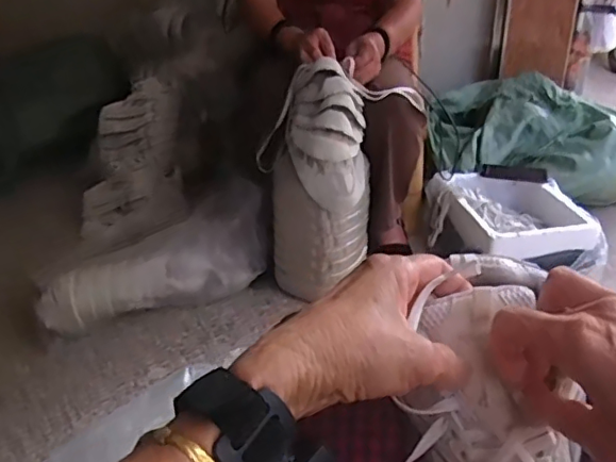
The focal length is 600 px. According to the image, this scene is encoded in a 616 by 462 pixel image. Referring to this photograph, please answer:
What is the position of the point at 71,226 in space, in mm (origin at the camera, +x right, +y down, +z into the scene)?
(-606, -12, 1575)

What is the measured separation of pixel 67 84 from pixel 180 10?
2.137 ft

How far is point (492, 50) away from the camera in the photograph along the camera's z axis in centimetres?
197.8

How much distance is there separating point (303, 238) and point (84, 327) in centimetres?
45.8

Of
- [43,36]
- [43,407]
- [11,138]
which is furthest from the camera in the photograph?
[43,36]

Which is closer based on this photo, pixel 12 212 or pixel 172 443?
pixel 172 443

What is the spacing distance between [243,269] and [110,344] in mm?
302

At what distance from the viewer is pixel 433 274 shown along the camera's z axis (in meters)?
0.346

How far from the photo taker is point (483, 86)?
71.35 inches

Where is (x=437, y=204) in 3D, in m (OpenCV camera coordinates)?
(0.314, -0.063, 1.437)

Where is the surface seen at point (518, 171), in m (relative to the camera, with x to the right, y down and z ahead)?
(0.530, -0.149, 1.485)

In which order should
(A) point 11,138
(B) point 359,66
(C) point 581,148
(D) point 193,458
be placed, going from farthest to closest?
(A) point 11,138 > (C) point 581,148 > (B) point 359,66 > (D) point 193,458

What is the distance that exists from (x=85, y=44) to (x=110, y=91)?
0.176m

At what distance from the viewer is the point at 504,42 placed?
192.1cm

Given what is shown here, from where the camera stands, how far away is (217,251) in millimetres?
1287

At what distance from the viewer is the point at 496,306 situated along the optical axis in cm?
34.3

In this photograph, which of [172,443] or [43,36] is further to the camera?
[43,36]

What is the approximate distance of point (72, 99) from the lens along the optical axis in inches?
89.33

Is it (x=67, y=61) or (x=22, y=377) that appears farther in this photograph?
(x=67, y=61)

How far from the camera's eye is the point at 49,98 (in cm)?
227.6

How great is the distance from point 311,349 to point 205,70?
5.338 feet

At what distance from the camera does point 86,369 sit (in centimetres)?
112.2

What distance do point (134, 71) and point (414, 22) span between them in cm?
88.2
